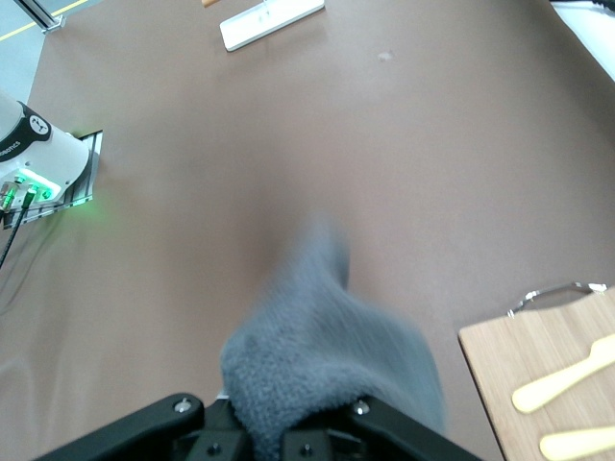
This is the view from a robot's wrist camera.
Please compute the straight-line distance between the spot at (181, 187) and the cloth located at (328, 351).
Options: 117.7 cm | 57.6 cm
57.6 cm
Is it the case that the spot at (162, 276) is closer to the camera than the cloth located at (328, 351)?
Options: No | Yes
No
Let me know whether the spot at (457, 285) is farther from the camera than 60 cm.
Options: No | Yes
No
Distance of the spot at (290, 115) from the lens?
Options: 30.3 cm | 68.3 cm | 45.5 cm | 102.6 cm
68.3 cm
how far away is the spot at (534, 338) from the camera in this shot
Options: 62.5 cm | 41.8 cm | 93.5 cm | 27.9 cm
41.8 cm
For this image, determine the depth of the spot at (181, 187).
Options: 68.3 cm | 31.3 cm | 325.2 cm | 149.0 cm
68.3 cm
